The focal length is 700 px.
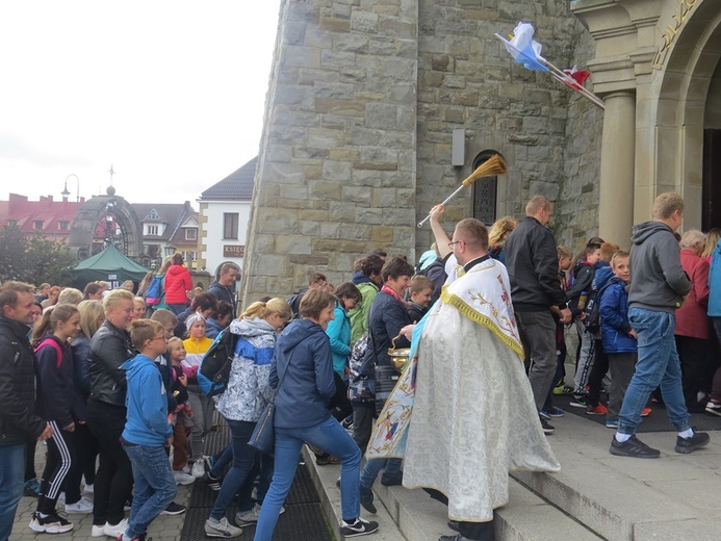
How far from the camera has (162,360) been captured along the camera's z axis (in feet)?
18.7

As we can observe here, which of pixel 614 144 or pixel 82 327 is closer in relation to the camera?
pixel 82 327

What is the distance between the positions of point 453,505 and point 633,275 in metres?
2.21

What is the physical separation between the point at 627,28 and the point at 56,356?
7120 millimetres

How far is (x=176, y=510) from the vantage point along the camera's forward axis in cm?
573

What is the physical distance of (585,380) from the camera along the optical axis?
714cm

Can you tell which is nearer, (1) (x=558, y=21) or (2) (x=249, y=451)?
(2) (x=249, y=451)

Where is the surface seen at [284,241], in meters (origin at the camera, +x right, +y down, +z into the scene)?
(-1.19, -0.45, 11.06)

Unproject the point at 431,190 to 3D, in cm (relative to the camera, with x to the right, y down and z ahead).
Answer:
(118, -132, 1170)

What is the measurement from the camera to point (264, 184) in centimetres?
1101

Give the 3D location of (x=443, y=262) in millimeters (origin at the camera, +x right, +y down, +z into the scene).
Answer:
(734, -69, 6203)

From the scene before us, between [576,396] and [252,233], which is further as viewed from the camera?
[252,233]

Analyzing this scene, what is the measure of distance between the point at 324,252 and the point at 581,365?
5.01m

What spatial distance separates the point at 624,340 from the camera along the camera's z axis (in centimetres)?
593

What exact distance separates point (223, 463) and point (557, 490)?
2.91 metres

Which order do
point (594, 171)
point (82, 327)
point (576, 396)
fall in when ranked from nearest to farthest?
point (82, 327)
point (576, 396)
point (594, 171)

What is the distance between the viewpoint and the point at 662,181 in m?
7.98

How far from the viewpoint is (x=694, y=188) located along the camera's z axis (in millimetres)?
7941

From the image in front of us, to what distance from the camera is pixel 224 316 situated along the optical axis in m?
7.09

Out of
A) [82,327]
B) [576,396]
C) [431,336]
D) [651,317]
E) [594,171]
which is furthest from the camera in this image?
[594,171]

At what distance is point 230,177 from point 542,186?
1901 inches

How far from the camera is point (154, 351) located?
485cm

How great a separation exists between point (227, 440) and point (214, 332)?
5.33 feet
